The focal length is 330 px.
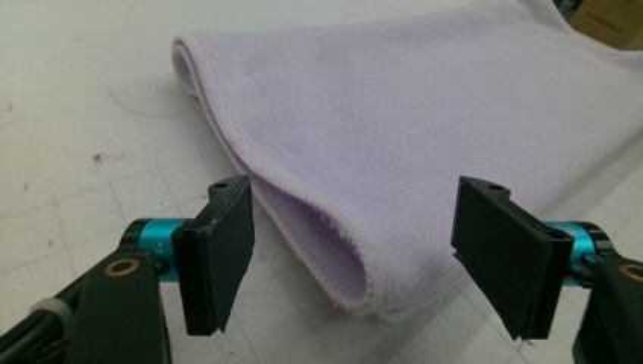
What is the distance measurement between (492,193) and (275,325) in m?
0.081

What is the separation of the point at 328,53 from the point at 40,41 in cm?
17.6

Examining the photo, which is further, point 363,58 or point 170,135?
point 363,58

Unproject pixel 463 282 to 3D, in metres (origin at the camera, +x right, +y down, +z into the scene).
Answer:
(0.053, 0.038, 0.124)

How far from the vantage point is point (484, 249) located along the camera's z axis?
87mm

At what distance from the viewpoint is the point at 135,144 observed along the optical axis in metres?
0.156

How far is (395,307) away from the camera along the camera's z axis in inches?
4.07

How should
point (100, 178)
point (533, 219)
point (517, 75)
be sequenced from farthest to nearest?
point (517, 75), point (100, 178), point (533, 219)

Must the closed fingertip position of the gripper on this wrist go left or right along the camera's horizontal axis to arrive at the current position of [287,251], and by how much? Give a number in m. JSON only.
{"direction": "left", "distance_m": 0.023}

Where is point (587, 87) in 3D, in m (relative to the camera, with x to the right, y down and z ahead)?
(0.214, -0.077, 0.263)

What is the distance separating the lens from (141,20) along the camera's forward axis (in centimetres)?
23.7

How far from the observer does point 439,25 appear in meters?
0.269

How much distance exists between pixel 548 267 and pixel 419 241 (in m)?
0.060

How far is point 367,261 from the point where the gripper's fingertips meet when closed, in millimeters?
28

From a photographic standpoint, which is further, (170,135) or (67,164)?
(170,135)

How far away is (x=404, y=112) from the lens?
198 mm

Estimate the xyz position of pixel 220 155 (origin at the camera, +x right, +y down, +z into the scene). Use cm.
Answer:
(-5.0, -1.3, 16.2)

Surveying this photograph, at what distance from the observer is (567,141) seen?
8.29 inches

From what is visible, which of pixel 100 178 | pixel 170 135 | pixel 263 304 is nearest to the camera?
pixel 263 304

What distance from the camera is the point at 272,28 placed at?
264mm

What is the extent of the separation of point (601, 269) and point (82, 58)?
0.831 ft

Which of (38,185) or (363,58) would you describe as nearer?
(38,185)

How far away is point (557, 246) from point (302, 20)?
10.74 inches

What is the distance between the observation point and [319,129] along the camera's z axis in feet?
0.565

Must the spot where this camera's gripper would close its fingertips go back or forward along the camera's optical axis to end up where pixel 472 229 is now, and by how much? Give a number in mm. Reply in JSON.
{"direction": "back", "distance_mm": 20}

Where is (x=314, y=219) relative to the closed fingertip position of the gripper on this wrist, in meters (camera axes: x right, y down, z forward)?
(-0.012, 0.005, -0.004)
